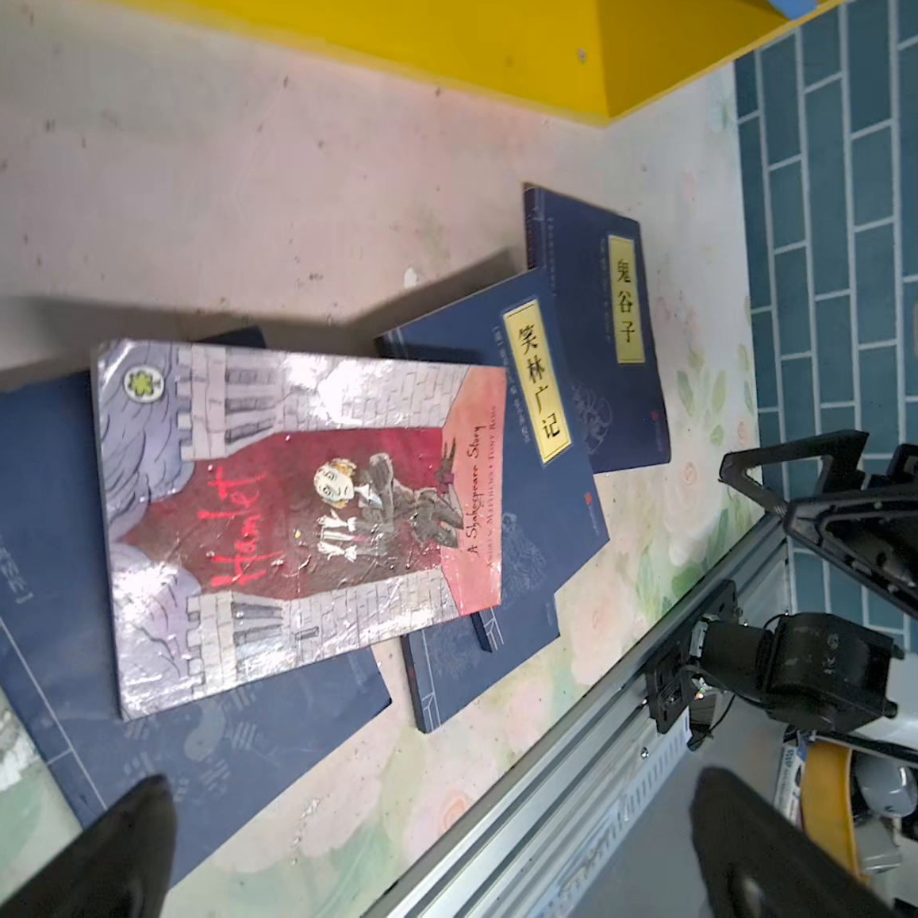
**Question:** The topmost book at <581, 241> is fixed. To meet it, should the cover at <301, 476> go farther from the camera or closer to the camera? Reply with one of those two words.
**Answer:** farther

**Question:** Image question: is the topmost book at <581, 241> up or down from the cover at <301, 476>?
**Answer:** up

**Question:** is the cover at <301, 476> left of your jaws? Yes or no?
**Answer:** yes

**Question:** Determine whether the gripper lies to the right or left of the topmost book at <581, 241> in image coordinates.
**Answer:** left

